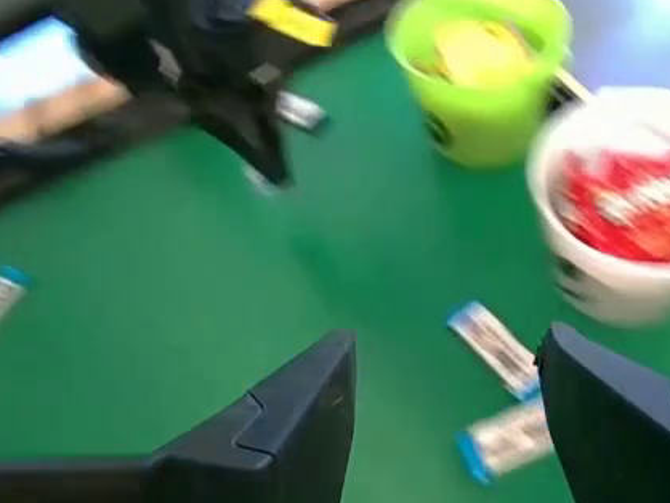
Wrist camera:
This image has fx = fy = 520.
<question>Relative to the gripper, is the white bucket at (649, 210) on the left?</question>
<answer>no</answer>
<question>How much reach is still needed along the approach axis to get level with the white bucket at (649, 210)? Answer in centimetres.</question>
<answer>22.6</answer>
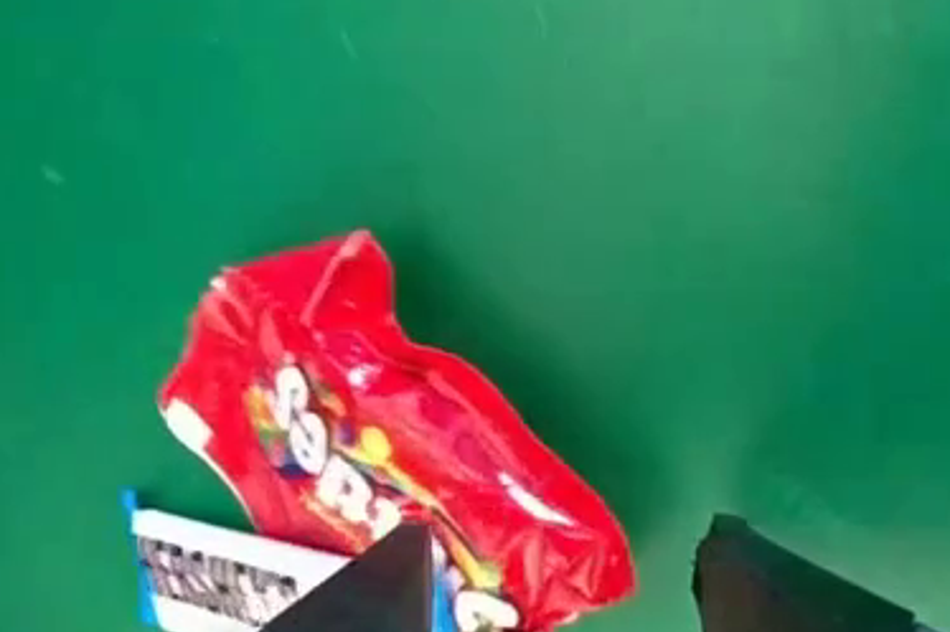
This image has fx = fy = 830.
<question>Relative to the gripper, is the narrow blue-and-white bar on the left?</question>
<answer>yes</answer>
<question>How much reach is still needed along the approach axis to get level with the red packet? Answer in centimetres.</question>
<answer>1.5</answer>
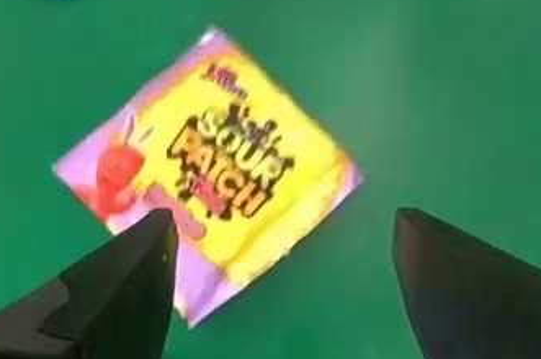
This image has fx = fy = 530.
<question>Relative to the gripper, is the yellow packet on the left?</question>
<answer>yes</answer>
<question>How much reach is still needed along the approach axis to get level with the yellow packet? Answer in centimetres.</question>
<answer>7.3</answer>
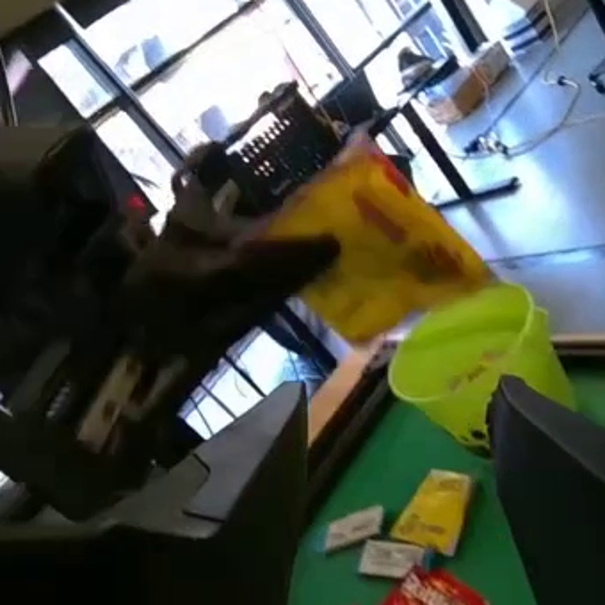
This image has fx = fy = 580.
<question>How much reach is still needed along the approach axis to get level with the packet at (383, 251)? Answer in centimetres.</question>
<answer>12.2</answer>
